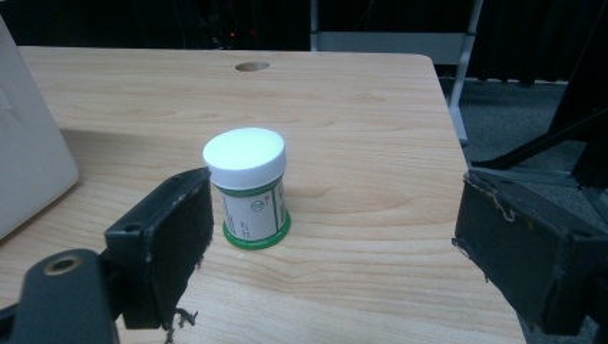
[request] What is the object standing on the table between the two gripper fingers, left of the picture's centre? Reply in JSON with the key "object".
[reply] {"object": "small jar with a white lid"}
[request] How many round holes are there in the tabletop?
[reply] One hole
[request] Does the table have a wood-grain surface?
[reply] Yes, the tabletop has a light wood-grain surface.
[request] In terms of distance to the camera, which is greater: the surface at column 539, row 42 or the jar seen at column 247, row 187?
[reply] the surface at column 539, row 42
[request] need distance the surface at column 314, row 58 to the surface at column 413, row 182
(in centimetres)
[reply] 31.2 centimeters
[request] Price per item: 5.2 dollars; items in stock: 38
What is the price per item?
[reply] The price per item is 5.2 dollars.
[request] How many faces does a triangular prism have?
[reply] A triangular prism has five faces.
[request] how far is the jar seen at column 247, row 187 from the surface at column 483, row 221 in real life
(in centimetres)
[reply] 9.5 centimeters
